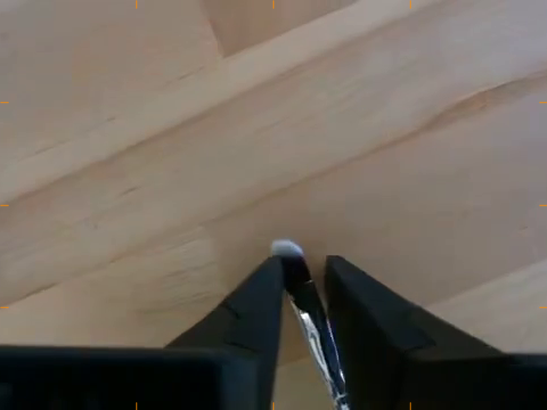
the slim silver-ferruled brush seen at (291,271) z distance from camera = 107 mm.
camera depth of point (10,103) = 112 mm.
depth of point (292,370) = 103 mm.
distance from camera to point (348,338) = 83 mm.
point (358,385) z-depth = 78 mm.
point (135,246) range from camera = 108 mm.
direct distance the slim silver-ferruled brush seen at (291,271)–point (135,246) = 47 mm.
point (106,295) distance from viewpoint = 107 mm.
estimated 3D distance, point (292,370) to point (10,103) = 119 mm.
